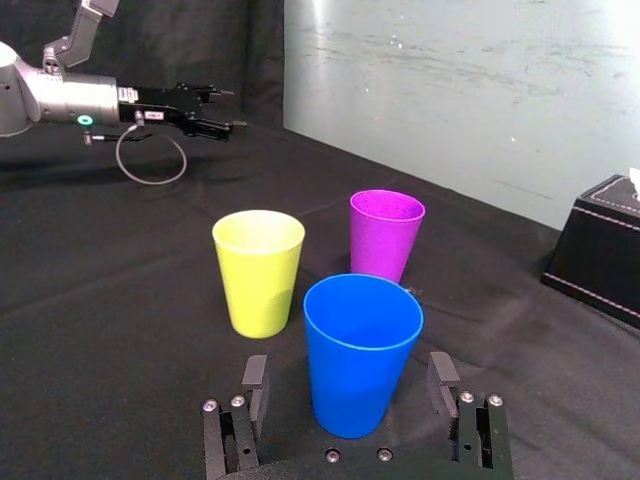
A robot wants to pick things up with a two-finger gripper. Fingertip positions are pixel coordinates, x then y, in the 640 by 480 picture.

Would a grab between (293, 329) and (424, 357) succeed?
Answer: Yes

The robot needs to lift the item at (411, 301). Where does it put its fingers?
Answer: [[283, 333], [431, 362]]

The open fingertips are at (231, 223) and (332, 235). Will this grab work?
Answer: No

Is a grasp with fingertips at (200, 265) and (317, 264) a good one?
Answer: Yes

